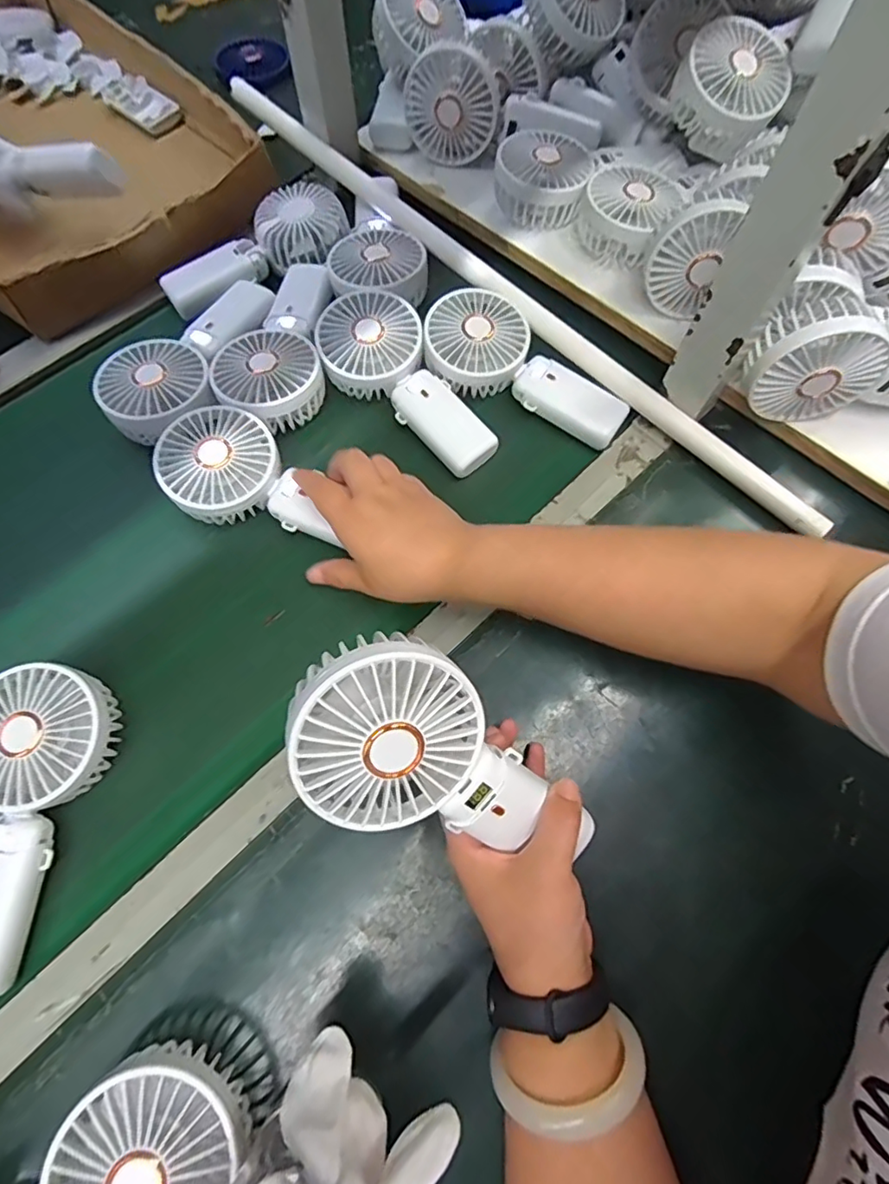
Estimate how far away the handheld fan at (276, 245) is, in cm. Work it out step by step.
Endpoints: (160, 288), (343, 207)
True span ≈ 18.7 cm
Span in the image = √((343 - 160)² + (288 - 207)²) = 200 px
Focal length ≈ 560 px
Depth = focal length × true span / span in the image = 560 × 18.7 / 200 = 52.4 cm
